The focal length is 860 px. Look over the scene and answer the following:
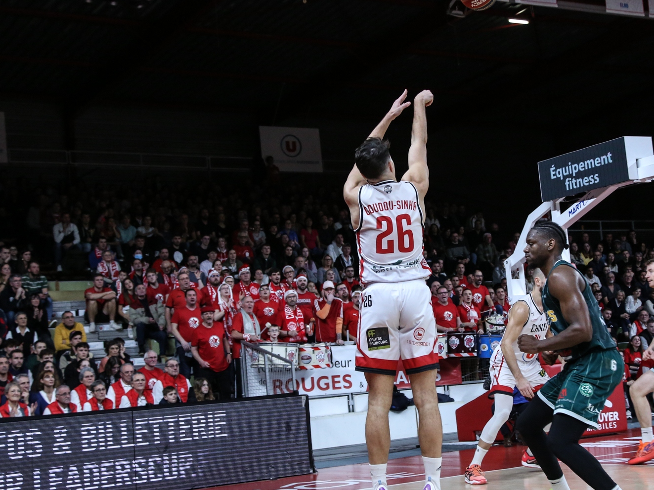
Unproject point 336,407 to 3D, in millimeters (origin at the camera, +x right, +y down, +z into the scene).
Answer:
(161, 2642, 13806)

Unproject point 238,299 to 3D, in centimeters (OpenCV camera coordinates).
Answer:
(-154, 95, 1495)

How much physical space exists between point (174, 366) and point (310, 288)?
4768 mm

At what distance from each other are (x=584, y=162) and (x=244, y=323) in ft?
19.8

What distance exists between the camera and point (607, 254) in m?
22.0

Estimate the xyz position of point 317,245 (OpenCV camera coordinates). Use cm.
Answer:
(-22, 1, 1966)

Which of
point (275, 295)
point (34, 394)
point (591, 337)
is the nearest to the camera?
point (591, 337)

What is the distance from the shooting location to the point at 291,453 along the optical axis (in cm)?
1050

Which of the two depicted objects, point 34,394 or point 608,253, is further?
point 608,253

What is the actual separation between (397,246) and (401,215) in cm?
21

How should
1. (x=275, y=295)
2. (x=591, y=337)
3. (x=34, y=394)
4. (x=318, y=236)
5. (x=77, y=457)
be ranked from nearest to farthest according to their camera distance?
(x=591, y=337) → (x=77, y=457) → (x=34, y=394) → (x=275, y=295) → (x=318, y=236)

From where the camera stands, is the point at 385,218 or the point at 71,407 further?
the point at 71,407

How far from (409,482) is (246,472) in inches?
90.1

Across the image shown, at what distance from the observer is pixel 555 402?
547 cm

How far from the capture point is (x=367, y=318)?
5.56 meters

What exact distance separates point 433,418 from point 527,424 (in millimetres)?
613

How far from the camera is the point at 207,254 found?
57.4 feet

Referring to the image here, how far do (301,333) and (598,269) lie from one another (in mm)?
8984

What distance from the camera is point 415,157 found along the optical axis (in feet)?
19.0

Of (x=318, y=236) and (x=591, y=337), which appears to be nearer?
(x=591, y=337)

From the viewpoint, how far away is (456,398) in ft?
49.3

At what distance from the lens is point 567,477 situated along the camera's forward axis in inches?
318

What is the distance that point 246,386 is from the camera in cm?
1376
